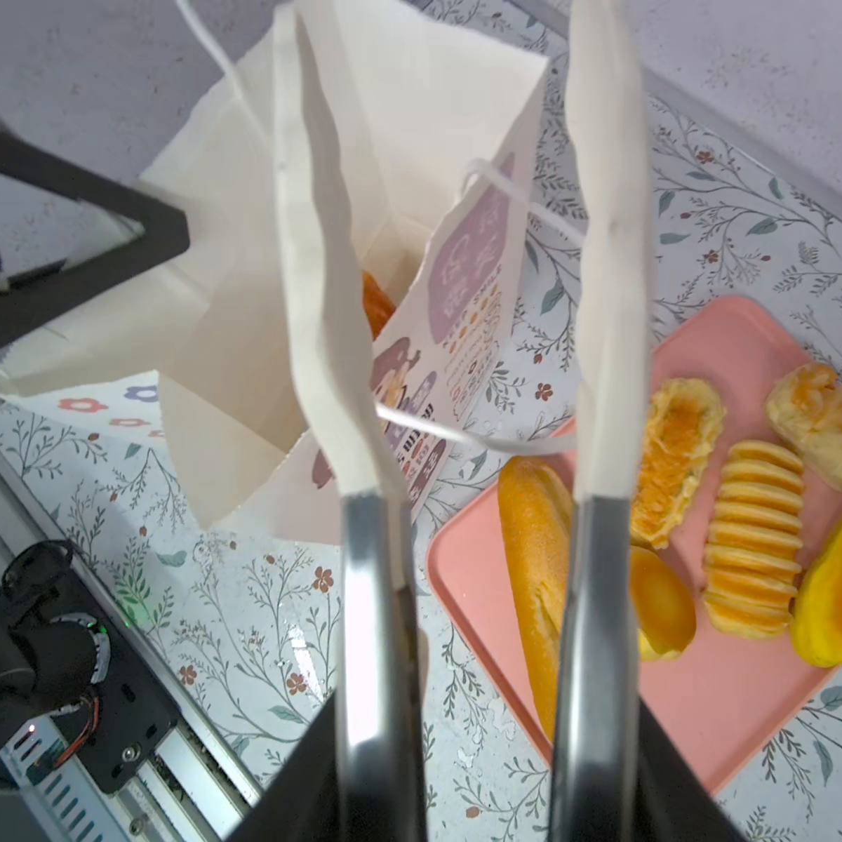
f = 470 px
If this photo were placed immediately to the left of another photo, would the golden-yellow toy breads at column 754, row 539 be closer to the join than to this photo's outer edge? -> Yes.
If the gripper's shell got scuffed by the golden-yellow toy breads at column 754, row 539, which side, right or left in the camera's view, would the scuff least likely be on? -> Left.
